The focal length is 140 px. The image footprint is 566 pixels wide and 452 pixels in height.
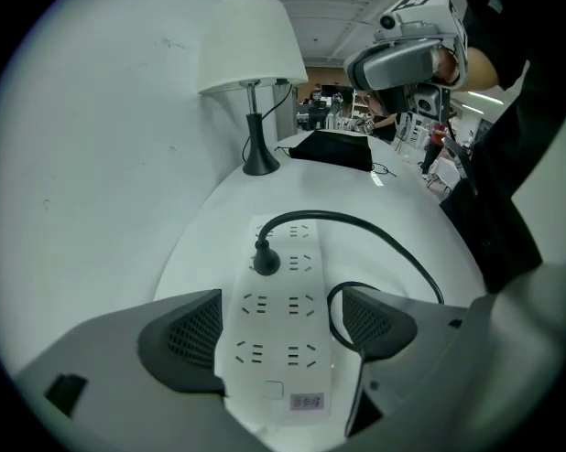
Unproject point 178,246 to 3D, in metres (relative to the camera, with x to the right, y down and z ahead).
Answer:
(-0.168, 0.033, 0.191)

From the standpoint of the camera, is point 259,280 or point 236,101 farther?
point 236,101

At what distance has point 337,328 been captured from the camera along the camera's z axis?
0.370 ft

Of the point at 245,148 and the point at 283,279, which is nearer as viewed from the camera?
the point at 283,279

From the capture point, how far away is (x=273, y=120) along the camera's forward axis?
2.662 feet

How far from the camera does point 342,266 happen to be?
0.530 ft

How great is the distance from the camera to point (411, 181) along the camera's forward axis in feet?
0.962

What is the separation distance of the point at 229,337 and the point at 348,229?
20.1 centimetres

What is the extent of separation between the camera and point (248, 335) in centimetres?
9.7

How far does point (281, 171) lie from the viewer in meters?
0.325

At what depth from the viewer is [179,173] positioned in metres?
0.192

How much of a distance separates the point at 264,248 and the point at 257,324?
0.068 meters

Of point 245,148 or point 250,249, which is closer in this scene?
point 250,249

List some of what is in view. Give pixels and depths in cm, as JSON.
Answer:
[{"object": "plug", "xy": [264, 261], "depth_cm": 12.9}]

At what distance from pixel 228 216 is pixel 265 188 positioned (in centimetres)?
9.8

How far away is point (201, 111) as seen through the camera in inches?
8.00

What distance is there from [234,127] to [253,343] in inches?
17.84

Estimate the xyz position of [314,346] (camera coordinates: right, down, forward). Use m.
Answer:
(0.025, 0.097, 0.088)
